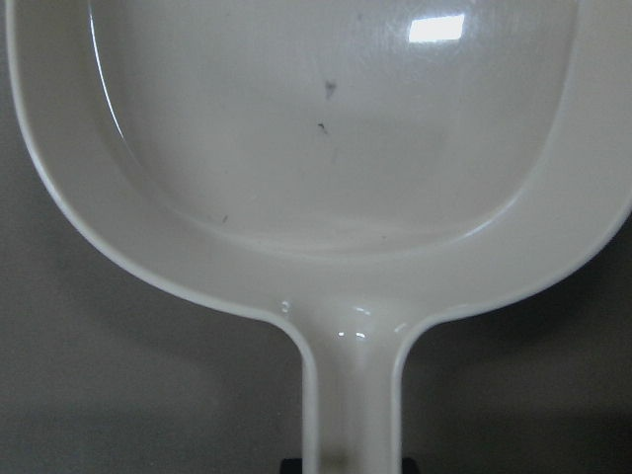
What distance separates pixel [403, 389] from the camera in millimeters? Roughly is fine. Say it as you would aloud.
Two hundred fifteen millimetres

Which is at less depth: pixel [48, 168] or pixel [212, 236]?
Pixel [48, 168]

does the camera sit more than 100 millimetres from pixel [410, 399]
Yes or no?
Yes

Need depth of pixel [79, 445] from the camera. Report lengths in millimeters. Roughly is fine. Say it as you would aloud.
Two hundred ten millimetres

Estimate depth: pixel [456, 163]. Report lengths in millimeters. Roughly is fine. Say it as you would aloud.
One hundred ninety-one millimetres

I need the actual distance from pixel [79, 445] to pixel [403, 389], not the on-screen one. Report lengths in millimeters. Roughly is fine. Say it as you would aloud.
One hundred fifty-one millimetres

